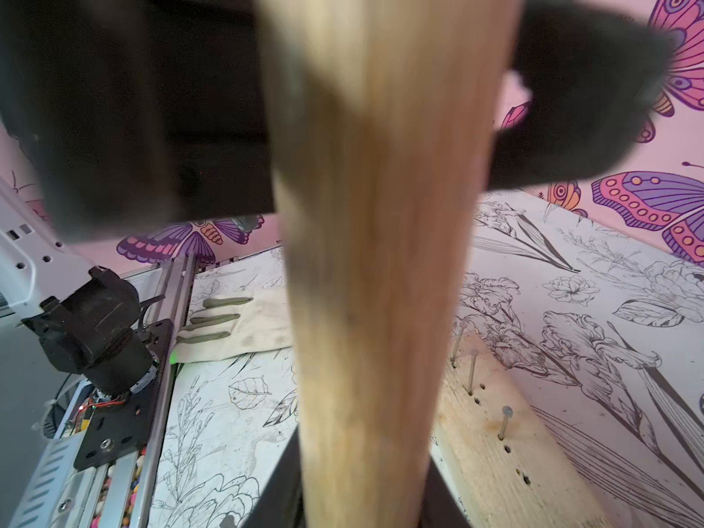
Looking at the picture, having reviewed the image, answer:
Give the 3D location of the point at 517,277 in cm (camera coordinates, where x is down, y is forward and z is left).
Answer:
(1.8, 44.3, -24.7)

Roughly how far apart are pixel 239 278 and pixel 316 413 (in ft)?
1.80

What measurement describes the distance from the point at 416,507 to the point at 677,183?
0.61 meters

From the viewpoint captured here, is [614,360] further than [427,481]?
Yes

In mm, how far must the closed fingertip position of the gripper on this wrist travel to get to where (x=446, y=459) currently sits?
193

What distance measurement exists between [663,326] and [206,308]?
617 millimetres

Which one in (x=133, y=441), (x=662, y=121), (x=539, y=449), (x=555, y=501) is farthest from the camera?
(x=662, y=121)

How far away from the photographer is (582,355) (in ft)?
1.09

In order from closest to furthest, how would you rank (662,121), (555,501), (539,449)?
(555,501)
(539,449)
(662,121)

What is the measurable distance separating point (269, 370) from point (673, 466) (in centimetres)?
39.8

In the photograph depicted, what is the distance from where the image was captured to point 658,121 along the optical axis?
0.42m

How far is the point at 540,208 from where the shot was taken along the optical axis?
0.58 metres

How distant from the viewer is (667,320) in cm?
34.7

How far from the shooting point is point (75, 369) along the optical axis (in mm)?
328

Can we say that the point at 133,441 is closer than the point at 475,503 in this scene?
No

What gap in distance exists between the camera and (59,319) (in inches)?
11.74

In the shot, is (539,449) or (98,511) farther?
(98,511)

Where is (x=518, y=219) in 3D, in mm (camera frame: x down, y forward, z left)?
(-80, 563, -319)

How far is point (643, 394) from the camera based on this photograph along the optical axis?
290 millimetres

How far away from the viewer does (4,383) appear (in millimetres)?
441

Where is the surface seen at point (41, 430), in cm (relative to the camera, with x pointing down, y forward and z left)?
(19.0, 36.8, 37.9)

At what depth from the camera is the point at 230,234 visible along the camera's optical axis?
680 mm

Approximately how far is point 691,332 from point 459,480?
326 mm

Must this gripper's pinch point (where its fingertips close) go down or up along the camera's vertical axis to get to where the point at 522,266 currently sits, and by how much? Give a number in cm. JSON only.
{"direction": "up", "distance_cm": 4.5}

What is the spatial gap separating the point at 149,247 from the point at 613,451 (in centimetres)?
78.6

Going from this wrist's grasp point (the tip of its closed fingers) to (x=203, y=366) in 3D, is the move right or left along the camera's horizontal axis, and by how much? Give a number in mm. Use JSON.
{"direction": "left", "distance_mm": 204}

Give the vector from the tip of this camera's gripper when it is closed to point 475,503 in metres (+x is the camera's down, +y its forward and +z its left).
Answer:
(0.111, 0.119, -0.087)
